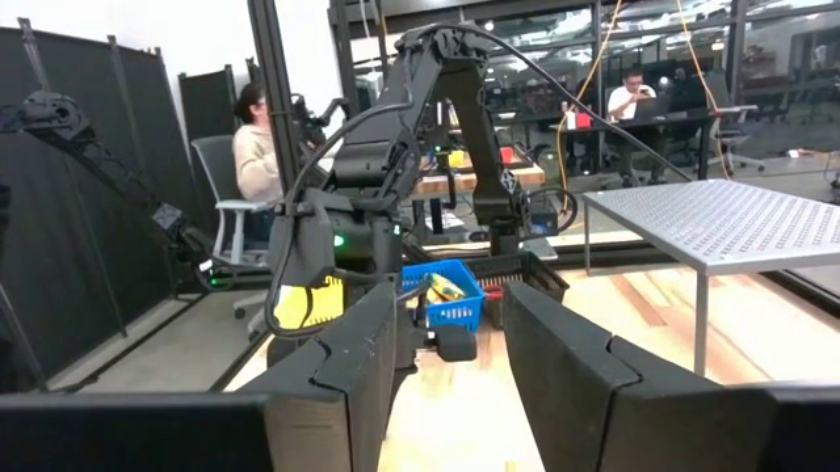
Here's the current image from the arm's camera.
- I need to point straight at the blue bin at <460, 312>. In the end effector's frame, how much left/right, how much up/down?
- 4.1 centimetres to the right, then 23.0 centimetres down.
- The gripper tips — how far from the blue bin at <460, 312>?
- 44.6 centimetres.
